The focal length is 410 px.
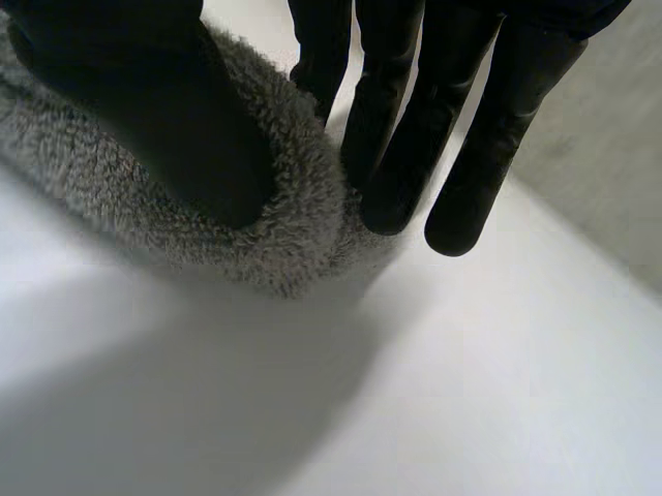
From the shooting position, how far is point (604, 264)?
1.624 ft

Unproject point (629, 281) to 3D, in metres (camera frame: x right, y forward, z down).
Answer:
(0.366, 0.488, 0.045)

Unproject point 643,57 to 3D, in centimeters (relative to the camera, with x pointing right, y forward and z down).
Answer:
(39.6, 50.5, -23.4)

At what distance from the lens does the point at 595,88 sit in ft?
1.777

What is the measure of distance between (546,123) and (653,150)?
0.437 feet

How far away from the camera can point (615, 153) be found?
0.544m

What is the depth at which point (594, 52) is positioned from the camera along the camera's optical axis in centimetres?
53.3

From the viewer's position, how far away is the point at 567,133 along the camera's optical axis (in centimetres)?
57.4

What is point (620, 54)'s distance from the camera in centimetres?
51.8

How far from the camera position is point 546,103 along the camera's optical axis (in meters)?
0.579

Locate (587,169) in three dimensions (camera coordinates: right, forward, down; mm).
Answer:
(365, 568, -105)

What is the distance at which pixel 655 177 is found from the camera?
52.4 centimetres

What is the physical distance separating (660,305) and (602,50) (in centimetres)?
33.3

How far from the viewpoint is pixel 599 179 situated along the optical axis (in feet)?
1.844
